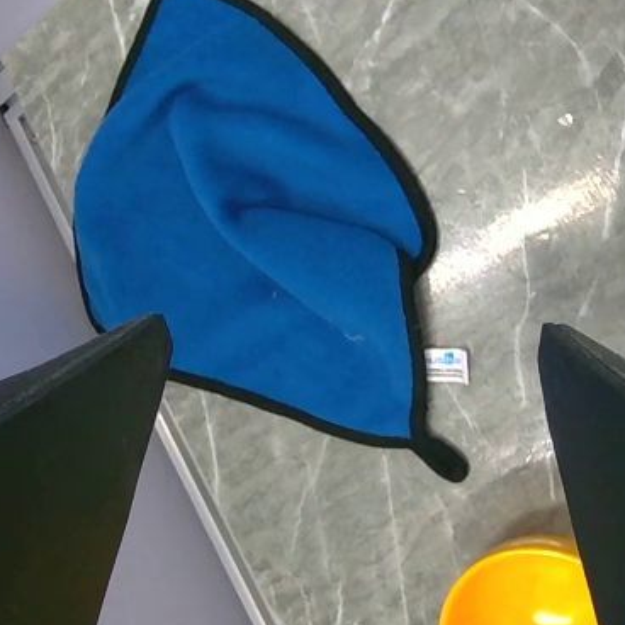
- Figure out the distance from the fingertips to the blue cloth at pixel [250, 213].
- Around 0.254 metres
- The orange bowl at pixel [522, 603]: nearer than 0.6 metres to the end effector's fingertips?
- Yep
